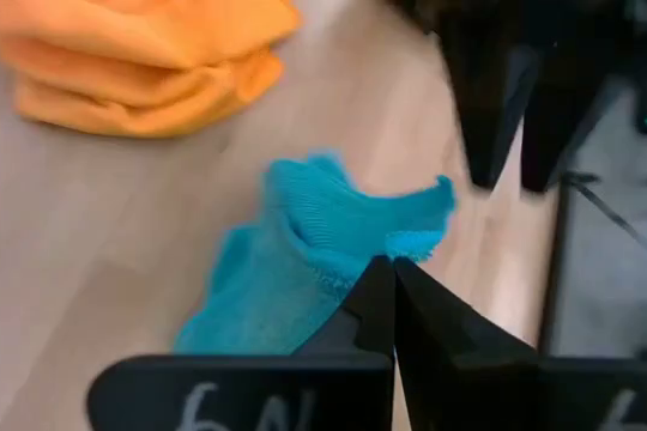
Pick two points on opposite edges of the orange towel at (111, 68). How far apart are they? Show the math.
True size ≈ 19.7 cm
Edges: (13, 68), (282, 68)
Apparent size = 282 - 13 = 269 px
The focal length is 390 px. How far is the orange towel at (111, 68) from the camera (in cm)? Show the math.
Distance = focal length * true size / apparent size = 390 * 19.7 / 269 = 28.6 cm
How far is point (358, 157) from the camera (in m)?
0.42
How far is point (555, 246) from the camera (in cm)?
58.9
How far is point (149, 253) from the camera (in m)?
0.30
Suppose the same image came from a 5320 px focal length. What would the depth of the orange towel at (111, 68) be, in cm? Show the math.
Distance = focal length * true size / apparent size = 5320 * 19.7 / 269 = 389.6 cm
